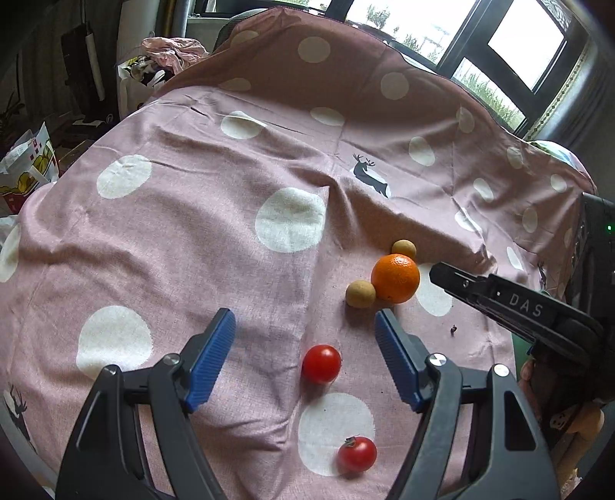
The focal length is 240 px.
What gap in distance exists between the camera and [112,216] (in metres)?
0.16

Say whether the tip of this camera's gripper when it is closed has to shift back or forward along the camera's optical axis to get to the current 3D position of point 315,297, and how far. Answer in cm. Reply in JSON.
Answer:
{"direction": "forward", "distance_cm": 5.8}

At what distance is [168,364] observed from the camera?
0.224ft

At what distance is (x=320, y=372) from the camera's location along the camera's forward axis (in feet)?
0.47

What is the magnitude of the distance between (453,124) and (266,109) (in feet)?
1.34

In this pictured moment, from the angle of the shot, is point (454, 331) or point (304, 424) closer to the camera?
point (304, 424)

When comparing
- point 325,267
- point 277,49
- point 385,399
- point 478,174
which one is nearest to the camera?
point 385,399

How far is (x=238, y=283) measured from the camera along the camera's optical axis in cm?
16.9

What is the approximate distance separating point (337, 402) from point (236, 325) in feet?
0.31

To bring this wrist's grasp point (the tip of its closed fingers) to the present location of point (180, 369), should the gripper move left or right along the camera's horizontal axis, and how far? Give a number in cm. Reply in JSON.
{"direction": "left", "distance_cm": 4.6}

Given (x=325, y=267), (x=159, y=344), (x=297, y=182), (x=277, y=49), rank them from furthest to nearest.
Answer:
(x=277, y=49) > (x=297, y=182) > (x=325, y=267) > (x=159, y=344)

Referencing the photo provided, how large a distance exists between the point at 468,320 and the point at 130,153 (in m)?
0.46

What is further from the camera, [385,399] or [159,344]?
[385,399]

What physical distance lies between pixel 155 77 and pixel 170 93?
0.293 feet

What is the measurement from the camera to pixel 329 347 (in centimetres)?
15.3

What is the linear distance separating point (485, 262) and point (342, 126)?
33.2 centimetres

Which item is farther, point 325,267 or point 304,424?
point 325,267

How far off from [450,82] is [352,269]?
21.40 inches

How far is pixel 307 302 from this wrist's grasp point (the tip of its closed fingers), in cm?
2.6

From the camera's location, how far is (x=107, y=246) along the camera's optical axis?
14.6 cm

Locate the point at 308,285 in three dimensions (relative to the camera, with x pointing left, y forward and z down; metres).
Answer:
(0.000, 0.164, 0.024)

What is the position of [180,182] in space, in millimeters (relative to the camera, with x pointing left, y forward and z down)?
(130, 208, -71)

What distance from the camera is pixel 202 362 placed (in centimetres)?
7.4

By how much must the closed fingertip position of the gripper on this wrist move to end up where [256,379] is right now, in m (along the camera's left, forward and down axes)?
(0.031, -0.005, 0.043)

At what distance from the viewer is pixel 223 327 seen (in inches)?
3.93

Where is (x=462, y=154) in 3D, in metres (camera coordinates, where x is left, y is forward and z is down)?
(-0.352, 0.419, -0.221)

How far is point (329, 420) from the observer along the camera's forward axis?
0.14 metres
